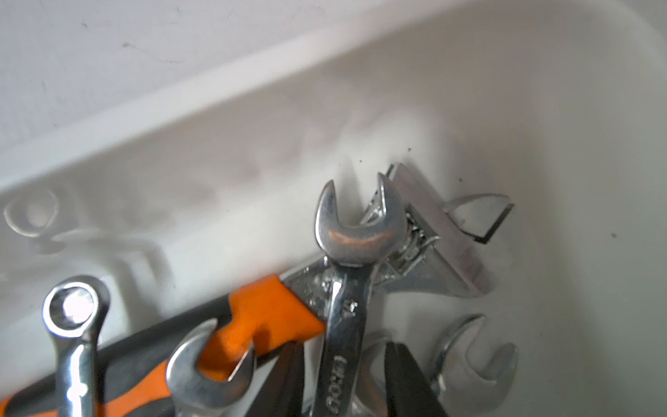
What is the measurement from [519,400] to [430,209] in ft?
0.275

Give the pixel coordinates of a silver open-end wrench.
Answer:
(343, 330)

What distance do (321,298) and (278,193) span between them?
0.037m

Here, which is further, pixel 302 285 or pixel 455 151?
pixel 455 151

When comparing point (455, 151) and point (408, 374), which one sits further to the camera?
point (455, 151)

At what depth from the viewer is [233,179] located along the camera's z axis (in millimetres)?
109

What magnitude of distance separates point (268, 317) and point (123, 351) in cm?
4.2

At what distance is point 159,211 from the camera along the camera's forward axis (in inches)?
4.12

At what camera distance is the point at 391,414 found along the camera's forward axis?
0.302ft

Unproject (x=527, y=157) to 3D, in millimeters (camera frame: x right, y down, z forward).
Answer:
(85, -21, 131)

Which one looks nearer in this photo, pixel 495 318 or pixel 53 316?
pixel 53 316

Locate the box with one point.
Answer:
(187, 104)

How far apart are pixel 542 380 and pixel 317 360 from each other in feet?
0.317

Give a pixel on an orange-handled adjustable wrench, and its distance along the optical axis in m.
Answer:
[264,320], 0.098 m

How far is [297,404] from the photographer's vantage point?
90 mm

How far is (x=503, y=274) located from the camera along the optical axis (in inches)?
5.03

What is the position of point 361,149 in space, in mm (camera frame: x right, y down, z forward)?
(11, -22, 117)

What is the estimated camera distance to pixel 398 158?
120 millimetres

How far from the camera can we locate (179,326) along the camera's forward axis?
9.5cm

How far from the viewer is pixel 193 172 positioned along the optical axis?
10.6cm
